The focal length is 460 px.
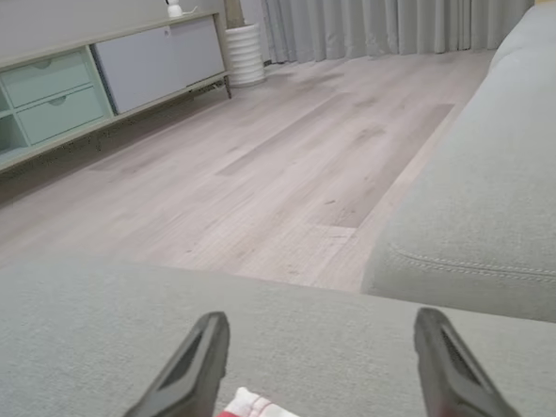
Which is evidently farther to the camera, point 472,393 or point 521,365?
point 521,365

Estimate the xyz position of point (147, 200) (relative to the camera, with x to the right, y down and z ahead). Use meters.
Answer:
(-0.477, -0.025, 1.772)

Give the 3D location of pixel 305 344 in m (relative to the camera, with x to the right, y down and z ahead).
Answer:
(0.019, 0.095, 0.318)

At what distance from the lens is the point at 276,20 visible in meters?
3.999

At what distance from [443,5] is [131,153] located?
2.352 m

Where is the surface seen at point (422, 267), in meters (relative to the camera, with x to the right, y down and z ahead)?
(0.152, 0.061, 0.472)

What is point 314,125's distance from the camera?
2274mm

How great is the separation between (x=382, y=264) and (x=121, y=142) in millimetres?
2368

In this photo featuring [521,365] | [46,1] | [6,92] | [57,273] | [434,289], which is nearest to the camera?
[521,365]

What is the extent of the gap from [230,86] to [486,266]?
3.204 m

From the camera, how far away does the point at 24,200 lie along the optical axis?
205.0cm

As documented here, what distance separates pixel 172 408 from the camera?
76 millimetres

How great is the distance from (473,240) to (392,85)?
2.460m

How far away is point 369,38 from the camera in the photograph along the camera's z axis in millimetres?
3693

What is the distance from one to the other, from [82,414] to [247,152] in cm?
181.7

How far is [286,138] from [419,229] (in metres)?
1.677

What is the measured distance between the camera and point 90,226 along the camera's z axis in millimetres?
1649

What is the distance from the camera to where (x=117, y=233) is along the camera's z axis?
1545 millimetres

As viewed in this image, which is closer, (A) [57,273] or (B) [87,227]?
(A) [57,273]

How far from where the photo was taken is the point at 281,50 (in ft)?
13.370

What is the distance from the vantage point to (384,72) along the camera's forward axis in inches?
122.32

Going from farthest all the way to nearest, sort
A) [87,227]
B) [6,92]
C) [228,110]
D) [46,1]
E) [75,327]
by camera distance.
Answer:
[228,110] > [46,1] > [6,92] > [87,227] > [75,327]

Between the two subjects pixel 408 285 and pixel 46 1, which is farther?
pixel 46 1
